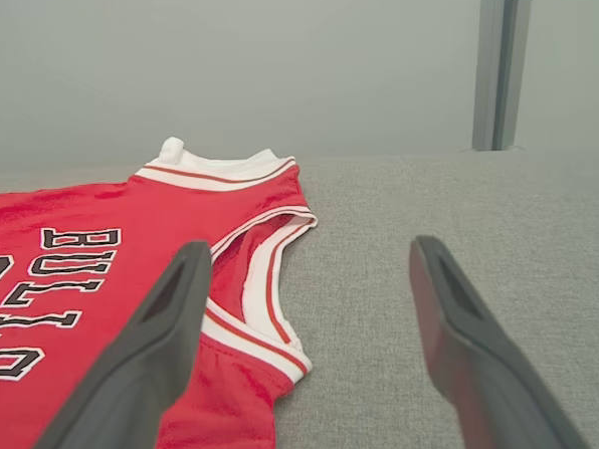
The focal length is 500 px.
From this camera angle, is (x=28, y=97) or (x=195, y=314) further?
(x=28, y=97)

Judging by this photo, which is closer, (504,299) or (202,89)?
(504,299)

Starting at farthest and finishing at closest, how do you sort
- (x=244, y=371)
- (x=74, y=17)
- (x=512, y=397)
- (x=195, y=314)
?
(x=74, y=17)
(x=244, y=371)
(x=195, y=314)
(x=512, y=397)

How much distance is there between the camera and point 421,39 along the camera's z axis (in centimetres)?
67.7

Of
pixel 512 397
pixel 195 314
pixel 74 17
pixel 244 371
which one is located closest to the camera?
pixel 512 397

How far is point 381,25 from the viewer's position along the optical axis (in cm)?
66.9

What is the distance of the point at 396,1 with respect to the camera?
0.65 meters

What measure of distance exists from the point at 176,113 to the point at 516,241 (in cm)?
56.6

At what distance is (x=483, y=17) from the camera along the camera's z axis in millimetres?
657

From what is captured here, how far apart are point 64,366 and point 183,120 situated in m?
0.55

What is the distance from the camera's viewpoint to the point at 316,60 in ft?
2.29

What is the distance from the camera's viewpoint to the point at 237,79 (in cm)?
72.0

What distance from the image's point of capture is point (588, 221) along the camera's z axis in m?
0.36

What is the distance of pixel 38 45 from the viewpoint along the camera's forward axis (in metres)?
0.70

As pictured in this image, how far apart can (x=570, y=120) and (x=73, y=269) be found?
70.1 cm

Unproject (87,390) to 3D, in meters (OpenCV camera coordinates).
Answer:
(-0.030, 0.023, 0.073)

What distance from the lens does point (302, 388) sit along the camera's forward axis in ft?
0.83

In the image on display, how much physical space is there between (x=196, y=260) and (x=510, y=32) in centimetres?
70.5

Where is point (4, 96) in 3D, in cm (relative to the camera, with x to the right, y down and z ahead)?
(-45.7, -19.7, 74.4)

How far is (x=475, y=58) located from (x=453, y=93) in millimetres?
58

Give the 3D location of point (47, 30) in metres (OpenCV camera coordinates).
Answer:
(-0.364, -0.280, 0.685)

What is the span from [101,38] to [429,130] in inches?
19.97

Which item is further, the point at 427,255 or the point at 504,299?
the point at 504,299
